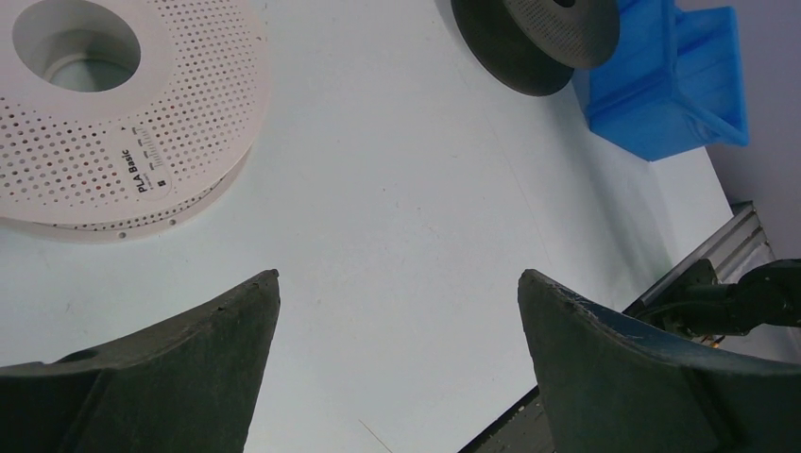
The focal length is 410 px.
Input: If I slice the image with a vertical cut through the gripper, which piece, left or right, would not contain the white spool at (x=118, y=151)?
Output: right
Input: Which way should the white spool slide to reach the nearer side edge of the photo, left or right?
Output: left
